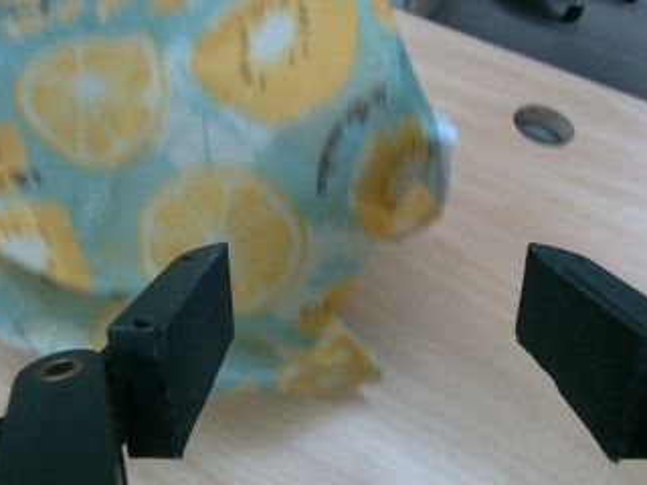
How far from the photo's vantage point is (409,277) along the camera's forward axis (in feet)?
0.859

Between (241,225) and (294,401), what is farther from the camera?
(294,401)

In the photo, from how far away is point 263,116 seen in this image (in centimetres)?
16.3

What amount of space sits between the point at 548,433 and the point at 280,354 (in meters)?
0.141

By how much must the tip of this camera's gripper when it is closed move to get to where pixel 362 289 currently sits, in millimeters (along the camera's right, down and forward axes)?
(10, 21, 145)

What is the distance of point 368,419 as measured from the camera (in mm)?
217

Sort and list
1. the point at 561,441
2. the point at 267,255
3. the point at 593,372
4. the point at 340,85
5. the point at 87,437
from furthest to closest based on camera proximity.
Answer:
the point at 561,441 > the point at 267,255 > the point at 340,85 > the point at 593,372 > the point at 87,437

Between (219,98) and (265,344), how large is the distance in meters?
0.106

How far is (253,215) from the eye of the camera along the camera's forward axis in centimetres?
17.3

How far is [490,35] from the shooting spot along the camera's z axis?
1.498 m

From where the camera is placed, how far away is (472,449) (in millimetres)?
210

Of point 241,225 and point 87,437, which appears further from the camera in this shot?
point 241,225

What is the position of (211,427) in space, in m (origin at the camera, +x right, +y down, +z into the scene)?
(-0.054, 0.089, 0.212)

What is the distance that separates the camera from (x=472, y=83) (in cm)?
37.2

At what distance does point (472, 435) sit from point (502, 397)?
2.7cm

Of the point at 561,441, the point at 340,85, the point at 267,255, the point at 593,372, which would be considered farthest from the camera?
the point at 561,441

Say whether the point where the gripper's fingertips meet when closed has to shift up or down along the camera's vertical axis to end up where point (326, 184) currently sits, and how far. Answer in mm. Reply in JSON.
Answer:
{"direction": "up", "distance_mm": 28}

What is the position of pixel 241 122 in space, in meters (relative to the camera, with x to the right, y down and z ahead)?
(-0.030, -0.045, 0.165)

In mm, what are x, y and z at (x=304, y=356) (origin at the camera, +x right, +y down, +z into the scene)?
(-9, 53, 206)

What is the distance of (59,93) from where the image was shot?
17.8 centimetres

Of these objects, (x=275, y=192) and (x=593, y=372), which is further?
(x=275, y=192)

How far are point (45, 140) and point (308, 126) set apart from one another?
108 millimetres

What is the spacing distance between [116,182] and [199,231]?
0.039 metres

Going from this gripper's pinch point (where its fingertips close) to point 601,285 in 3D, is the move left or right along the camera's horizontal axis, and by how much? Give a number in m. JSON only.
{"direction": "right", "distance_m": 0.037}

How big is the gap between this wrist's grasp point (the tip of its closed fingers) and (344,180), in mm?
63

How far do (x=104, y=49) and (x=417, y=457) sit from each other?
0.226 meters

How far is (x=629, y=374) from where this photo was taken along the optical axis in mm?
67
